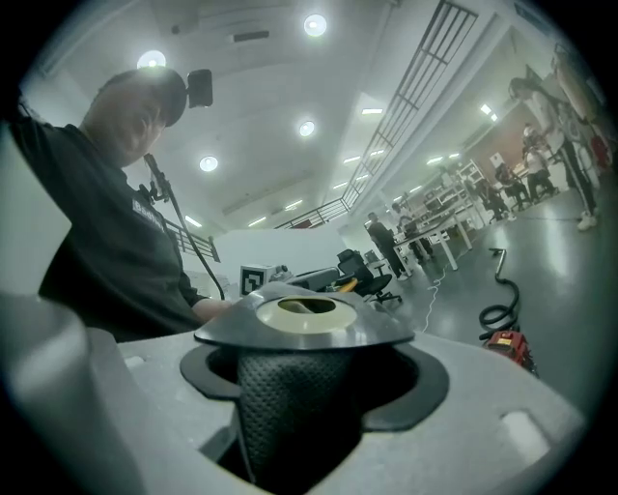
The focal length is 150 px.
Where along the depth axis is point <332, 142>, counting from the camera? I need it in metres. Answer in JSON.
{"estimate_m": 5.32}
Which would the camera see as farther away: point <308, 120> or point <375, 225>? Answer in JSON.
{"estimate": "point <308, 120>"}
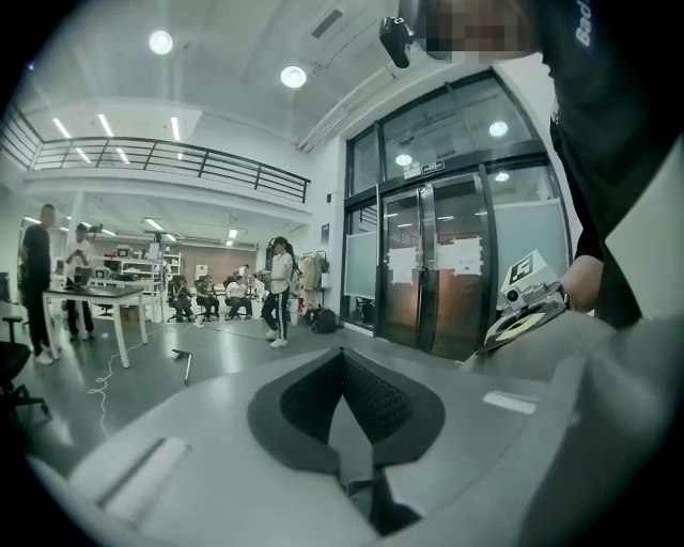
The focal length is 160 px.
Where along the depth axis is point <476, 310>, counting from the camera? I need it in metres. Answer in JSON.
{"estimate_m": 1.62}
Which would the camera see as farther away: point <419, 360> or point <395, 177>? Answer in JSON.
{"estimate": "point <395, 177>"}
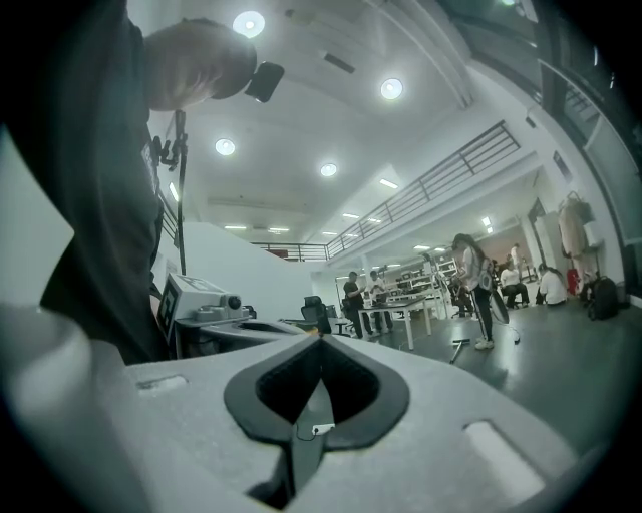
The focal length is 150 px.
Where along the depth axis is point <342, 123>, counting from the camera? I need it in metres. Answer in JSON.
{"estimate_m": 3.51}
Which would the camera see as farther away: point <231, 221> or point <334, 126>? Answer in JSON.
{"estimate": "point <231, 221>"}
